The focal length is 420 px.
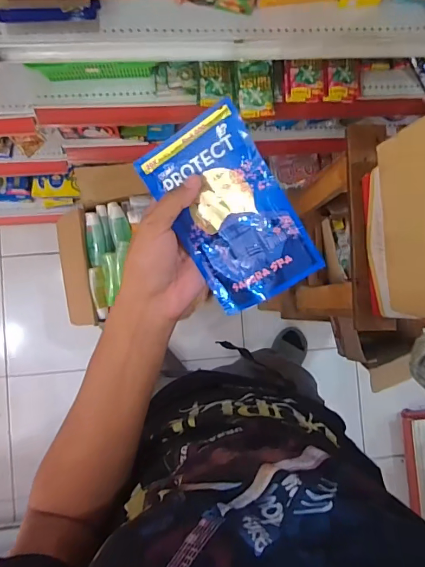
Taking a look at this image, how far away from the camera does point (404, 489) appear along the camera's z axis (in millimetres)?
1420

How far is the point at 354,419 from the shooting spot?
1500 mm

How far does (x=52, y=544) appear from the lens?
348 mm

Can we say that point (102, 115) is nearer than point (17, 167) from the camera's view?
Yes

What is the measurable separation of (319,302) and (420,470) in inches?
34.83

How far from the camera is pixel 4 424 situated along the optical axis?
1373mm

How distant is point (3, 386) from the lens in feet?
4.569

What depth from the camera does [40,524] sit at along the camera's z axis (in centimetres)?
35.4

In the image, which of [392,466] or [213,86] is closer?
[213,86]

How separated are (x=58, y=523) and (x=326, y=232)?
798 mm

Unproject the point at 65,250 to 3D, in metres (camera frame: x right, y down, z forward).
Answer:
(-0.406, -0.092, 1.152)

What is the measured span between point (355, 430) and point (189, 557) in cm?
141.0

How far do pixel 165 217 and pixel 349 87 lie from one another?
2.163 ft

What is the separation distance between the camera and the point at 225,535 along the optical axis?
25.8cm

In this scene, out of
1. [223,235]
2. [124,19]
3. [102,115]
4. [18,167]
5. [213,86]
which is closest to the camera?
[223,235]

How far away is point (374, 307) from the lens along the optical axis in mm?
670

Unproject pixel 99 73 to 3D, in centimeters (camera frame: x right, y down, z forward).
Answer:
(-20.5, -37.9, 75.3)

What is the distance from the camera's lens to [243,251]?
35.3cm

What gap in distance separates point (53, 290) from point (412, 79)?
1.235 m

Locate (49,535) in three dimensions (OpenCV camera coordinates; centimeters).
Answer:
(-13.7, 21.2, 35.0)

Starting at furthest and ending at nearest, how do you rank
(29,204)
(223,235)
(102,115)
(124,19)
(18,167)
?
1. (29,204)
2. (18,167)
3. (102,115)
4. (124,19)
5. (223,235)

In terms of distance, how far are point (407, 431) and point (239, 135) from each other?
1.388 metres

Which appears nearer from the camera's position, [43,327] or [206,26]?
[206,26]
